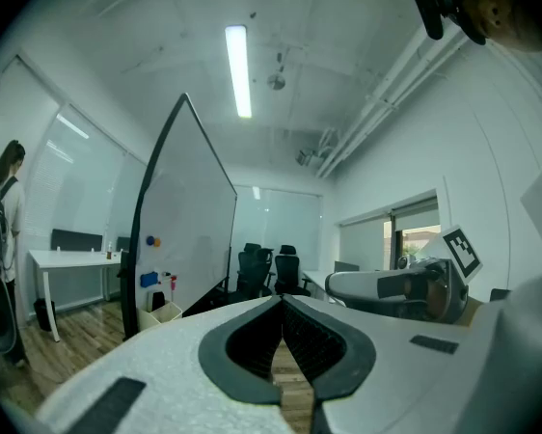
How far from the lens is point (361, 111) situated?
4.645 feet

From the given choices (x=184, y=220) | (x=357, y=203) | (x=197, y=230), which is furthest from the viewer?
(x=357, y=203)

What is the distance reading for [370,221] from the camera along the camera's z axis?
6.839 feet

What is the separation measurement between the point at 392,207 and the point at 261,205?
90.06 inches

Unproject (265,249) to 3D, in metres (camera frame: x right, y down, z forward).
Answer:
(-0.065, 0.392, 1.733)

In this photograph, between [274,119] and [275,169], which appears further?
[275,169]

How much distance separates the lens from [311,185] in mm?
3149

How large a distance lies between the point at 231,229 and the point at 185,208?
940 millimetres

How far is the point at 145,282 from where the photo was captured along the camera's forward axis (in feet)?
1.13

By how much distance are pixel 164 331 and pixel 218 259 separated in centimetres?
118.4

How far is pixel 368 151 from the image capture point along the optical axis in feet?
6.73

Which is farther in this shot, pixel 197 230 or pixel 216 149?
pixel 216 149

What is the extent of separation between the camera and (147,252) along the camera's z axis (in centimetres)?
37.3

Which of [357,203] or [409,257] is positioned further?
[357,203]

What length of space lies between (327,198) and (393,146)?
5.718ft

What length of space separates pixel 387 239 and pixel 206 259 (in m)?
2.20

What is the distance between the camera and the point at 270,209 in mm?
3004

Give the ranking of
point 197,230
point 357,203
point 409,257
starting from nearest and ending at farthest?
point 409,257 → point 197,230 → point 357,203

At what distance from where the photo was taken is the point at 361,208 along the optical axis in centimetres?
219.8

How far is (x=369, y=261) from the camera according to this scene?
6.424 feet

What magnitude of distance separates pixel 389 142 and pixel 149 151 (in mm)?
4031

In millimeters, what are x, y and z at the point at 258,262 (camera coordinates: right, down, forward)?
(-143, 537, 1650)

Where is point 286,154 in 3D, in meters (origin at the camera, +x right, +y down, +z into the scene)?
(0.365, -1.460, 3.261)
